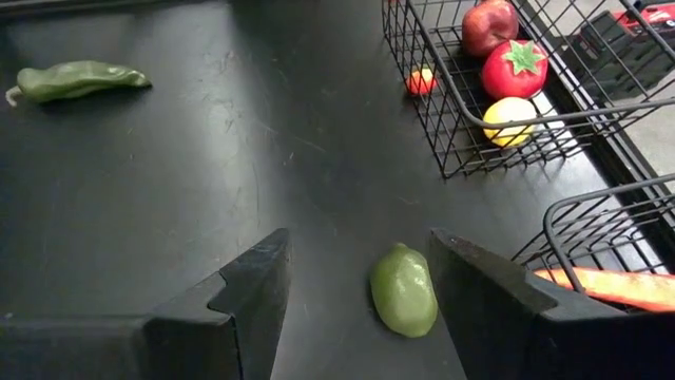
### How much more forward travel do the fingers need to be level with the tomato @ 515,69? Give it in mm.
303mm

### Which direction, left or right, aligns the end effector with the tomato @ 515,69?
Right

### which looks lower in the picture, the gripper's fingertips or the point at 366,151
The gripper's fingertips

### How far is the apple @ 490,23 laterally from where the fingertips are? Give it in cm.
17.6cm to the right

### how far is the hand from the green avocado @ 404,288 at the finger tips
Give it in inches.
7.2in

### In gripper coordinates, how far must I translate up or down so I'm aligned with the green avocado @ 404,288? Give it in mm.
117mm down

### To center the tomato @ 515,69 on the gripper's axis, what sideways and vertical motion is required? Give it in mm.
187mm to the right; 46mm up

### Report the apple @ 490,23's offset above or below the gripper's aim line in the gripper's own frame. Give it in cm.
9.6cm up

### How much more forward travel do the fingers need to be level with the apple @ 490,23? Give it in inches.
14.1in

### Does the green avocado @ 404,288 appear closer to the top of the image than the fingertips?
No

